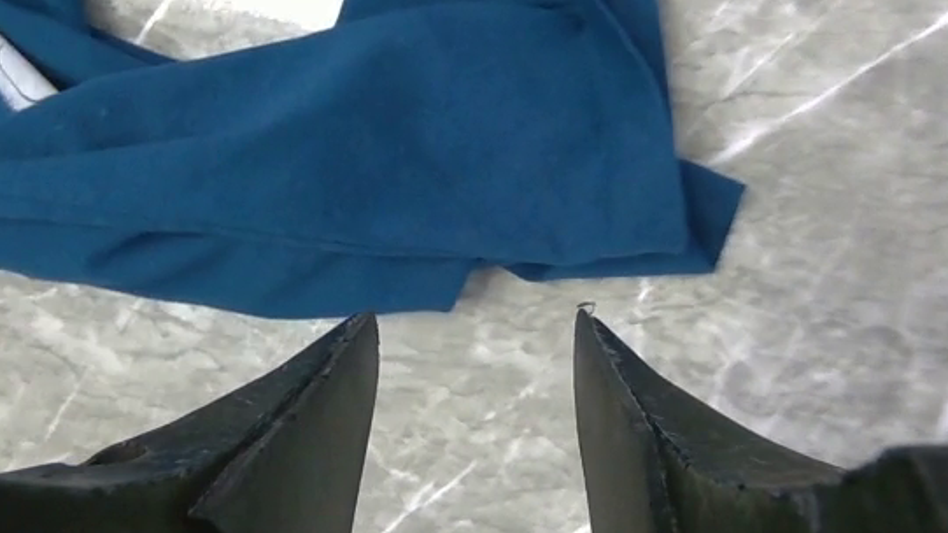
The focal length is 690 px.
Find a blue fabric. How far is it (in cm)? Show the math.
Pixel: (477, 118)
Edge pixels: (21, 49), (703, 167)
Apparent span = √((703 − 21)² + (167 − 49)²) = 692 px
True span ≈ 27.6 cm
Distance = focal length × true span / apparent span = 690 × 27.6 / 692 = 27.5 cm
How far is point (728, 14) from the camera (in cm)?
26.6
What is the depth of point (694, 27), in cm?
26.8
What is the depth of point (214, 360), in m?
0.314
